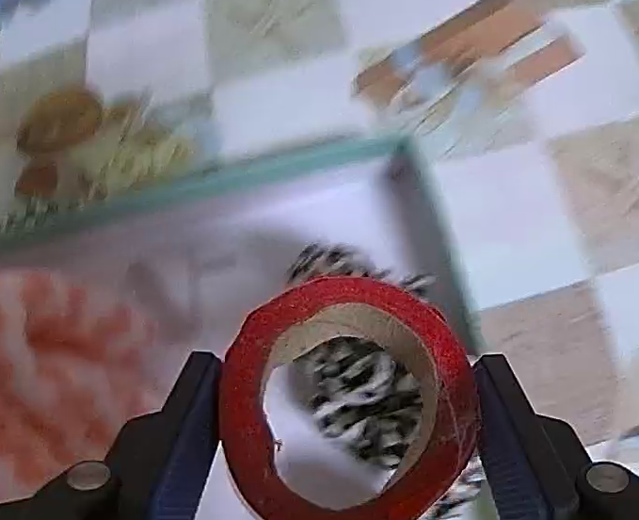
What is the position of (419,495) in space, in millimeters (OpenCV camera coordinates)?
(18, 44, 101)

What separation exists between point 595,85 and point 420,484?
0.198m

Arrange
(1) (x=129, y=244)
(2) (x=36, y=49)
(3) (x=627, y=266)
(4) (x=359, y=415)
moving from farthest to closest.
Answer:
(2) (x=36, y=49), (1) (x=129, y=244), (3) (x=627, y=266), (4) (x=359, y=415)

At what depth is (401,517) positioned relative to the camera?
0.099 metres

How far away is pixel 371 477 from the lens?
19.4cm

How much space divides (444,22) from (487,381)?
19.0cm

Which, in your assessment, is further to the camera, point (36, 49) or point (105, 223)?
point (36, 49)

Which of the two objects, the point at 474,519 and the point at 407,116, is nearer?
the point at 474,519

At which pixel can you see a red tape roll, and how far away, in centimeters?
[345,416], 18.0 centimeters

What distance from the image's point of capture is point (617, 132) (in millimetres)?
217

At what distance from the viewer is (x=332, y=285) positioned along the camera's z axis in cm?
12.2

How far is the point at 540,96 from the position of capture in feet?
0.744

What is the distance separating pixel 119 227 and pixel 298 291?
0.429 feet

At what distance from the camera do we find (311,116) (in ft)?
0.784

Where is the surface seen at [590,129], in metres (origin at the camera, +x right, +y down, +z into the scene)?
(0.114, -0.053, 0.220)

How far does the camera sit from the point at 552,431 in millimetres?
88

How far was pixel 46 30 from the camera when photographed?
0.285 meters

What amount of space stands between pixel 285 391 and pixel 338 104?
0.392ft
